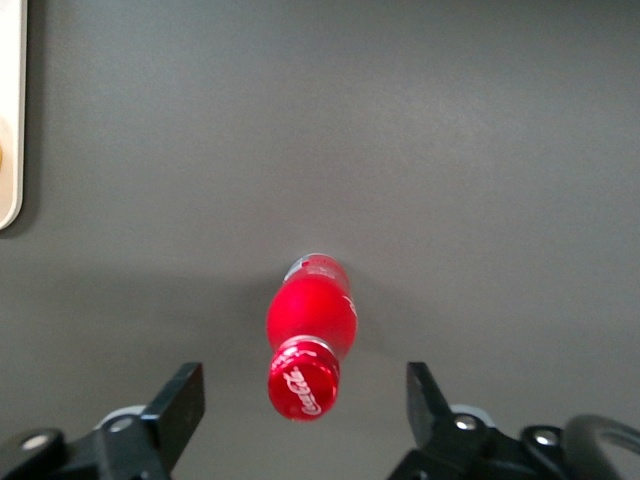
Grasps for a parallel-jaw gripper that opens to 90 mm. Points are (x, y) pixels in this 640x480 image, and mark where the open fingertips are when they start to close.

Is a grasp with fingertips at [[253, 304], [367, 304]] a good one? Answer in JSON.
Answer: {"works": false, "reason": "slips"}

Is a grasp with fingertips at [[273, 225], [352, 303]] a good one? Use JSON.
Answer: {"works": false, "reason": "misses"}

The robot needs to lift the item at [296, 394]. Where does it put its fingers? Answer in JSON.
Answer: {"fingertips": [[250, 336], [362, 347]]}

